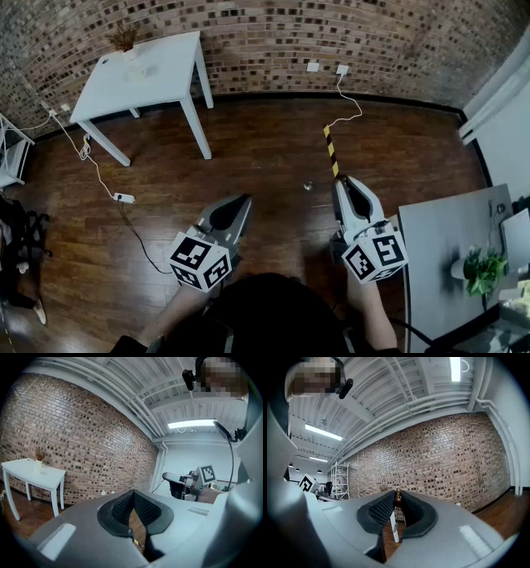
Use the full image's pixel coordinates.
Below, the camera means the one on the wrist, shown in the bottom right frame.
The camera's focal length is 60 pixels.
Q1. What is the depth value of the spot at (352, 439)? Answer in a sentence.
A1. Looking through the camera, the spot at (352, 439) is about 181 centimeters away.

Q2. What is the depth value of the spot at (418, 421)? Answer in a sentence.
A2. Looking through the camera, the spot at (418, 421) is about 143 centimeters away.

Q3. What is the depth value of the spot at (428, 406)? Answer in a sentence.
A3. Looking through the camera, the spot at (428, 406) is about 119 centimeters away.

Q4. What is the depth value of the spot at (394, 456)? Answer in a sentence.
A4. Looking through the camera, the spot at (394, 456) is about 154 centimeters away.

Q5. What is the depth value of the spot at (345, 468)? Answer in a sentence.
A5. Looking through the camera, the spot at (345, 468) is about 262 centimeters away.

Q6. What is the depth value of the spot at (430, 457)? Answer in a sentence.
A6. Looking through the camera, the spot at (430, 457) is about 118 centimeters away.

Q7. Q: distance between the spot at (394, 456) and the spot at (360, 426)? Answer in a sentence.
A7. The distance of the spot at (394, 456) from the spot at (360, 426) is about 172 centimeters.

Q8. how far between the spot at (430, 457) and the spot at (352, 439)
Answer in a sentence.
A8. The distance from the spot at (430, 457) to the spot at (352, 439) is 246 centimeters.

